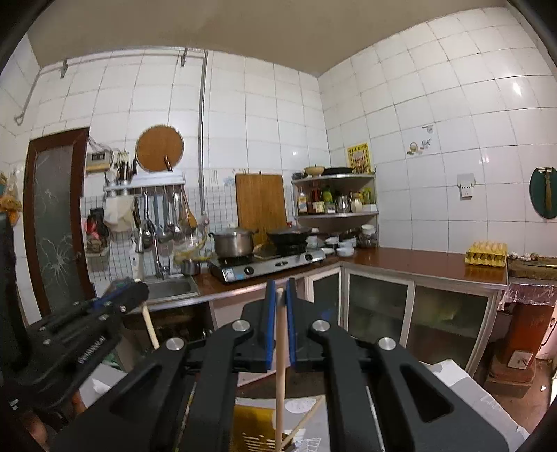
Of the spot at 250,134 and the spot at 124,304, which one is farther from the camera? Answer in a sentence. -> The spot at 250,134 is further.
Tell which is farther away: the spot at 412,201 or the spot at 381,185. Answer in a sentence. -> I'd go with the spot at 381,185.
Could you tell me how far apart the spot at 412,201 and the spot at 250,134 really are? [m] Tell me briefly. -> Looks like 1.44 meters.
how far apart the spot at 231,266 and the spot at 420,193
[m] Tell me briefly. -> roughly 1.45 meters
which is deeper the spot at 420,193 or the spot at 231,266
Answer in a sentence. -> The more distant is the spot at 420,193.
